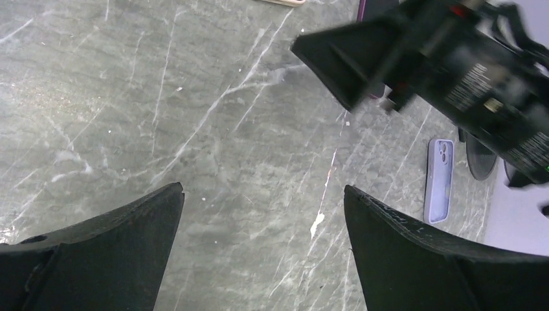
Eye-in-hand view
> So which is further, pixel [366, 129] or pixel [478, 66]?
Pixel [366, 129]
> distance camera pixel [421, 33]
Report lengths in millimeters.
Approx. 166 millimetres
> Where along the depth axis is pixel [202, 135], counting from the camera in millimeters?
Approx. 251 millimetres
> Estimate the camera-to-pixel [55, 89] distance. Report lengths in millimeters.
Approx. 188 millimetres
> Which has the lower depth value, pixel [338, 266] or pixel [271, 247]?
Pixel [271, 247]
